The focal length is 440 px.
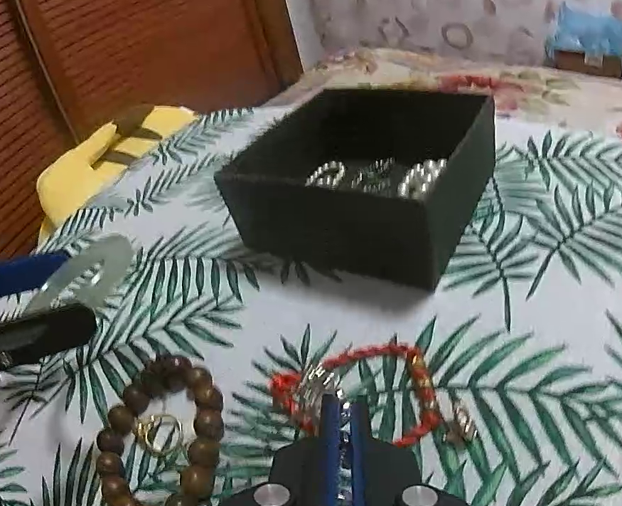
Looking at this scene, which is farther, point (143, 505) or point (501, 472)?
point (143, 505)

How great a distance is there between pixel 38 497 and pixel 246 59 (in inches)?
52.81

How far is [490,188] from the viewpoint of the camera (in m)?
0.269

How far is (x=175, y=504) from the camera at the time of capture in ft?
0.495

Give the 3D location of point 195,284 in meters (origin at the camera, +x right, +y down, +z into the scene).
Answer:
(-0.074, 0.019, 0.270)

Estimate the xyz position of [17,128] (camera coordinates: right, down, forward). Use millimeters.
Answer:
(-637, -286, 767)

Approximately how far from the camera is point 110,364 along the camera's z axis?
0.767 feet

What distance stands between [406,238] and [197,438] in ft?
0.425

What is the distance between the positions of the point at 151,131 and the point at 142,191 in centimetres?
40.3

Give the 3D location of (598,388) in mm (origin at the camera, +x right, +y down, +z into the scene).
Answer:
(120, 54, 147)

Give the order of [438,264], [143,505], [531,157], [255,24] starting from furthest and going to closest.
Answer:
[255,24]
[531,157]
[438,264]
[143,505]

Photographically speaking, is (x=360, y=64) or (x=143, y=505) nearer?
(x=143, y=505)

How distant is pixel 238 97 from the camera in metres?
1.301

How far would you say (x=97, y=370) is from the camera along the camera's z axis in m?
0.233

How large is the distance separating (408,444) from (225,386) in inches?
3.65

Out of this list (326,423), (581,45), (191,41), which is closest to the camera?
(326,423)

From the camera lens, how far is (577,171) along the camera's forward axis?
0.262 meters

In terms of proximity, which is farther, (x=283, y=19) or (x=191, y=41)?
(x=283, y=19)

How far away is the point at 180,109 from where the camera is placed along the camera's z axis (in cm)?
78.9

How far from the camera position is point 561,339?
17.2 centimetres

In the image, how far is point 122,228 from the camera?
361 mm

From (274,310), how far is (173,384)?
6.7 centimetres

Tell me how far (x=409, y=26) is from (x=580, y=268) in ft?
6.970
